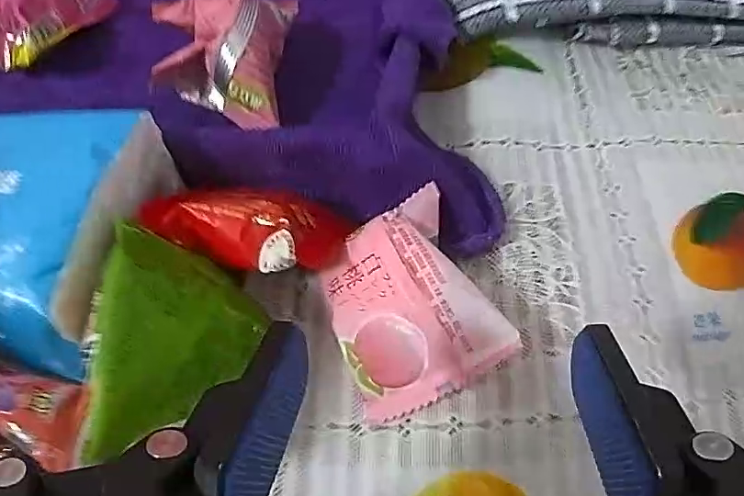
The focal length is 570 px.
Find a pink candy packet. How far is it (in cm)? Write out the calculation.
Location: (418, 319)
Opposite edges: (357, 234), (452, 391)
Apparent size = sqrt((452 - 357)^2 + (391 - 234)^2) = 184 px
Physical size: about 6.0 cm
Distance = focal length * physical size / apparent size = 570 * 6.0 / 184 = 18.6 cm
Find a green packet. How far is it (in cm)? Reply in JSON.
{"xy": [161, 327], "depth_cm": 13.9}
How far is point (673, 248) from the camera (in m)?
0.206
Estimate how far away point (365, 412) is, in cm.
17.1
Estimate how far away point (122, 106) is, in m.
0.269
